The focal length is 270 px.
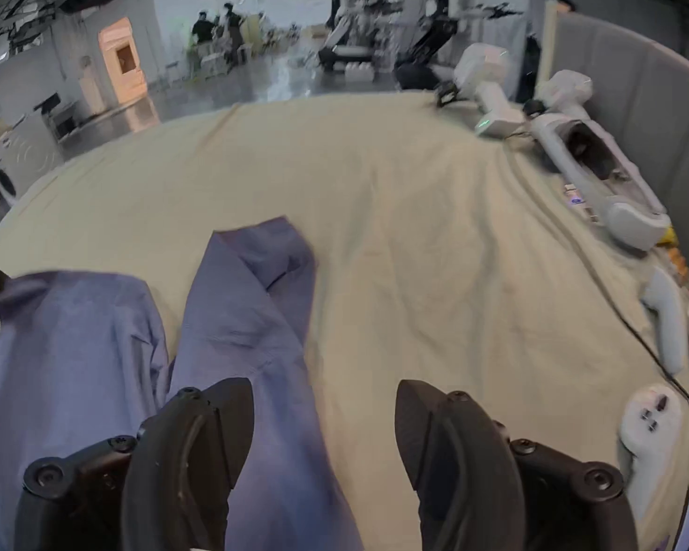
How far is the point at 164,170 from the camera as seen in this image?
0.350 meters

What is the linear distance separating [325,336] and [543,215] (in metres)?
0.290

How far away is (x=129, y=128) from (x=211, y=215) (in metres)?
3.778

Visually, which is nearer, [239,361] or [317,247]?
[239,361]

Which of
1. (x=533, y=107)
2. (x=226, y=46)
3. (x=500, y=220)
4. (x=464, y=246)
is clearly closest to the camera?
(x=464, y=246)

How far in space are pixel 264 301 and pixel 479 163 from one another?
339 mm

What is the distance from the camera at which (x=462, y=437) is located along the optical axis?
64 mm

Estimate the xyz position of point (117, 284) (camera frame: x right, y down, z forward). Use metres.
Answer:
(-0.220, 0.011, 0.196)

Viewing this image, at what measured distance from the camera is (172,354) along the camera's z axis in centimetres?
18.3

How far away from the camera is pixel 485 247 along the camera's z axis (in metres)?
0.229

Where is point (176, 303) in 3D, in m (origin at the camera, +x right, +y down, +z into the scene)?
(-0.142, 0.025, 0.196)

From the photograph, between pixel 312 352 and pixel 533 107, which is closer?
pixel 312 352

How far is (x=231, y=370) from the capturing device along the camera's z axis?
0.168 meters

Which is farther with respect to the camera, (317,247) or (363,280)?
(317,247)

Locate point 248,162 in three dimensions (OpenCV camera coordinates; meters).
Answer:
(-0.134, -0.158, 0.335)

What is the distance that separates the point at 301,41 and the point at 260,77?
96.53 inches

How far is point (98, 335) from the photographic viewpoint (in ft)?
0.572

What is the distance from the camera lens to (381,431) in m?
0.143

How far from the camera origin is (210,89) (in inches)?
112.62

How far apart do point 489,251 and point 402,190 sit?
0.382 ft

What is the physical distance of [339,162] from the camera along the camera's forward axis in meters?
0.322

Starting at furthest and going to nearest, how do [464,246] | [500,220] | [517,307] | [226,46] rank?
[226,46] → [500,220] → [464,246] → [517,307]

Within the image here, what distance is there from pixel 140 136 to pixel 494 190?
0.797 metres
